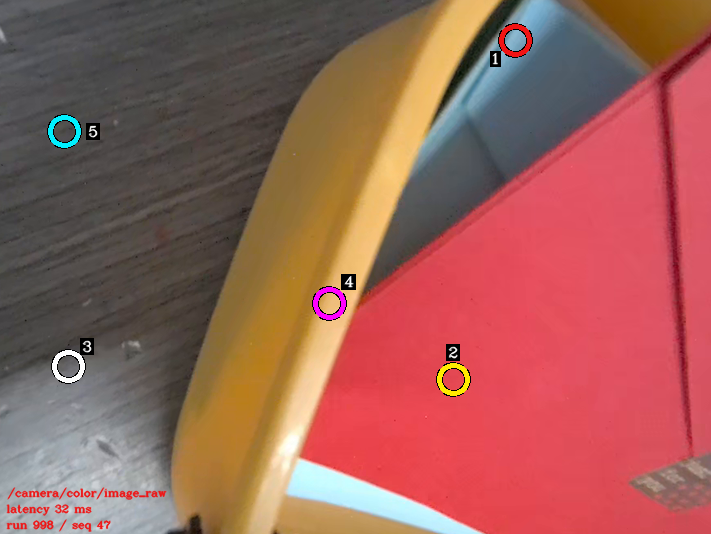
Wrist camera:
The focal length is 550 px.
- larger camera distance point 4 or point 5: Point 5
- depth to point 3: 114 millimeters
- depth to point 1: 88 millimeters
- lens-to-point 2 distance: 117 millimeters
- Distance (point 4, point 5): 74 millimeters
